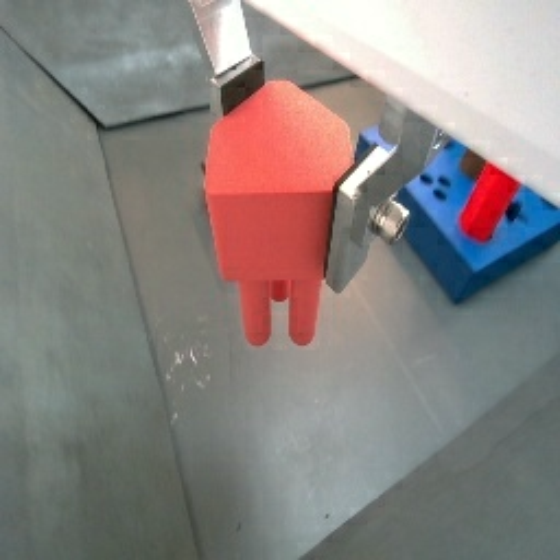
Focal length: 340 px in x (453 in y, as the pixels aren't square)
sensor-to-point at (167, 305) distance: 397 mm.
farther object (the point at (27, 274) | the point at (130, 31)): The point at (130, 31).
the point at (130, 31)–the point at (257, 64) distance: 531 mm.
